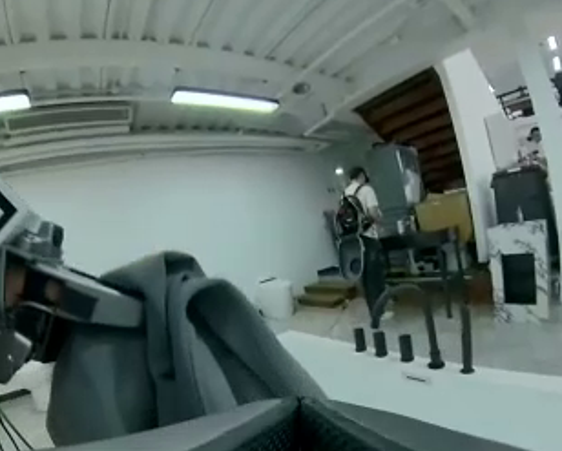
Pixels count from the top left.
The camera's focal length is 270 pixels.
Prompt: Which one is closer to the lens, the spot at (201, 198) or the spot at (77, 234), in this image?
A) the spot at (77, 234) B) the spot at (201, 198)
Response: A) the spot at (77, 234)

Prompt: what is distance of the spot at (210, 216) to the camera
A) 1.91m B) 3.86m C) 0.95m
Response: B) 3.86m

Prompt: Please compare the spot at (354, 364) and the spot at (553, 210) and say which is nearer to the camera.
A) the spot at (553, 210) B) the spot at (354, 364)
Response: B) the spot at (354, 364)

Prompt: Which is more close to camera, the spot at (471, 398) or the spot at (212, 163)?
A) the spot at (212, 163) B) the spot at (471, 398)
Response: B) the spot at (471, 398)

